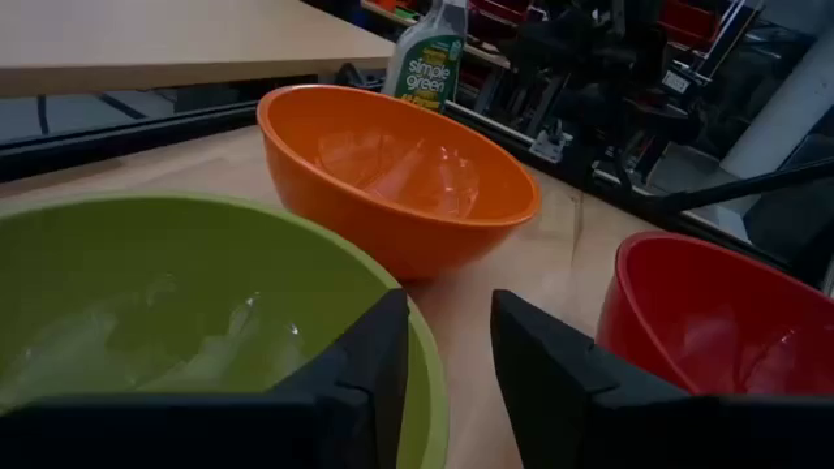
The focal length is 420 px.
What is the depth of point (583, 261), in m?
0.485
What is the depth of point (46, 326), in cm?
17.2
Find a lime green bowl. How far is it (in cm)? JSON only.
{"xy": [151, 280], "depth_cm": 20.3}
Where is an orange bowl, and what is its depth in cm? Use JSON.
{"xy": [383, 170], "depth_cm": 41.1}
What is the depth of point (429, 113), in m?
0.418
